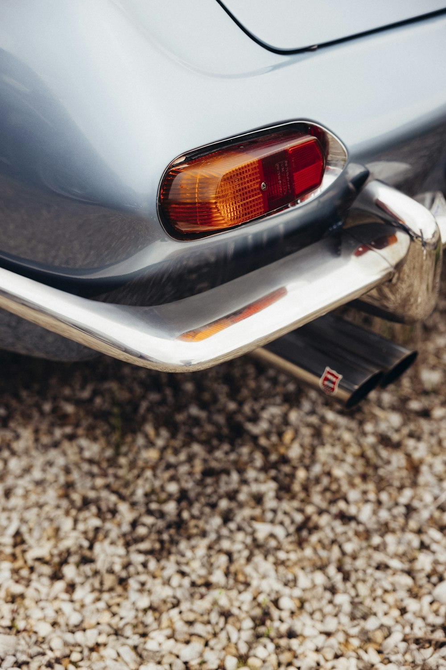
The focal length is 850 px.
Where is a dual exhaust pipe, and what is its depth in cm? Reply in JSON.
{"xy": [338, 358], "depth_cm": 93.6}
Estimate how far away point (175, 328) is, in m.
0.806
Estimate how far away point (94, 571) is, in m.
0.978
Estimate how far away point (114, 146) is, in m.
0.748
